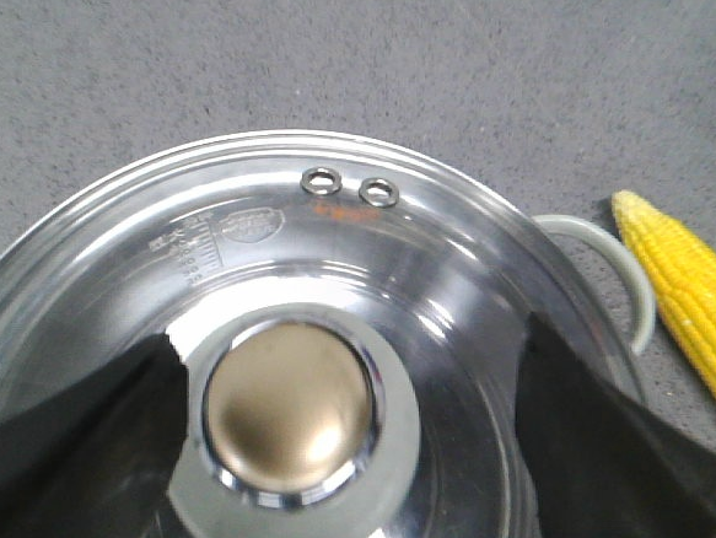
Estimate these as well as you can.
From the camera's viewpoint, the closer of the spot at pixel (511, 197) and the spot at pixel (714, 261) is the spot at pixel (714, 261).
Of the spot at pixel (439, 452) and the spot at pixel (376, 23), nearest the camera position is the spot at pixel (439, 452).
Checking the spot at pixel (646, 32) against the spot at pixel (708, 283), the farther from the camera turns out to be the spot at pixel (646, 32).
